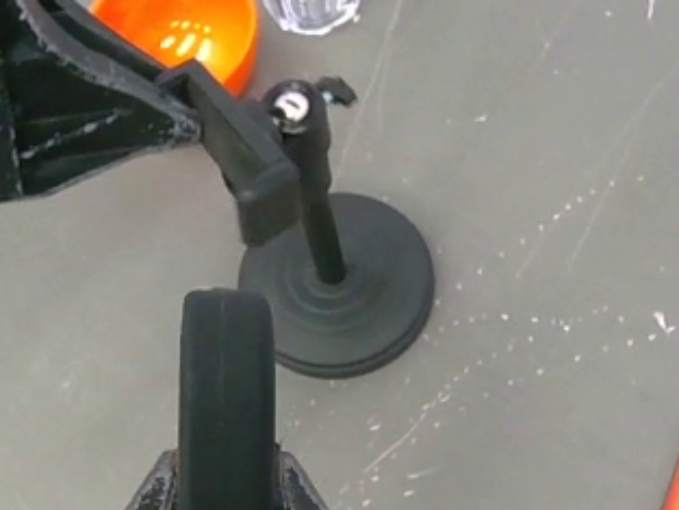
Question: How much depth separates the spot at [46, 79] from the spot at [100, 472] in cm? Spell it out.
Answer: Seventeen centimetres.

Question: How much depth separates the spot at [261, 209] from the spot at [322, 485] in cm? Spell it out.
Answer: Thirteen centimetres.

Question: How much depth separates the spot at [244, 142] from the spot at [328, 55] in cm? Spell it out.
Answer: Twenty-five centimetres.

Question: What's the camera depth reading for the spot at [92, 94] in cm? Spell it out.
Answer: Thirty-one centimetres.

